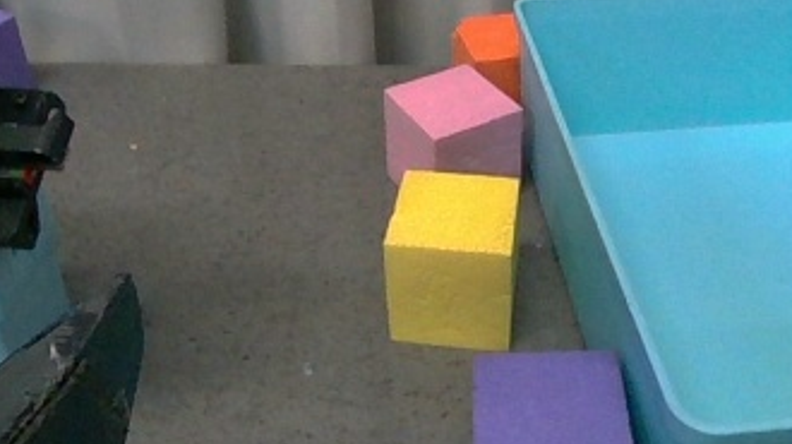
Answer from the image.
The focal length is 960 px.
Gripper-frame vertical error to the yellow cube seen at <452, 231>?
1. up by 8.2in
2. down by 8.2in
2. down by 8.2in
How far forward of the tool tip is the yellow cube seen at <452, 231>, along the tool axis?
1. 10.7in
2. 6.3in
1. 10.7in
